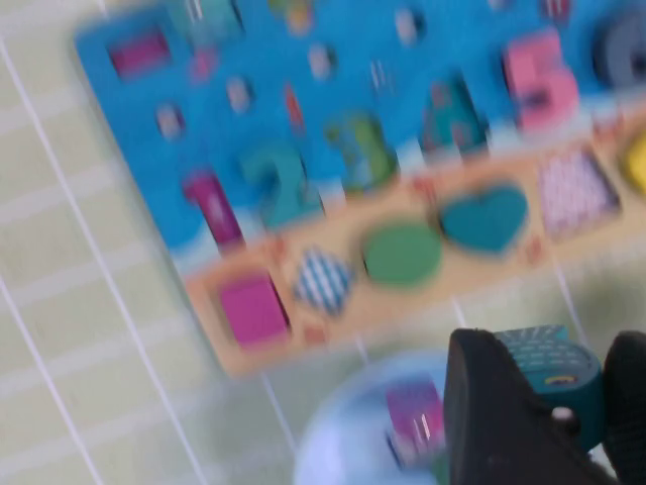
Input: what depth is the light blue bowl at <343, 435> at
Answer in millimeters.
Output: 270mm.
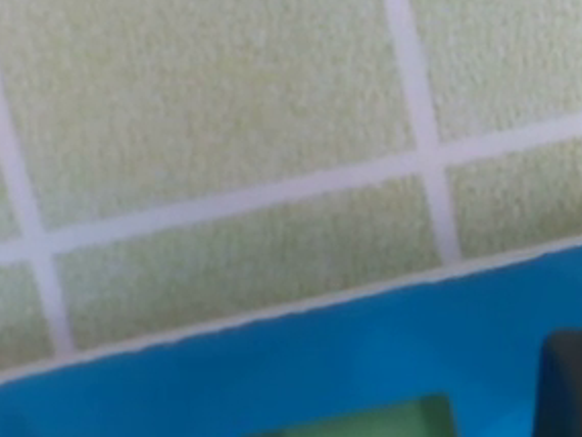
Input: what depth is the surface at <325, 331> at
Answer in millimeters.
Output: 138mm.
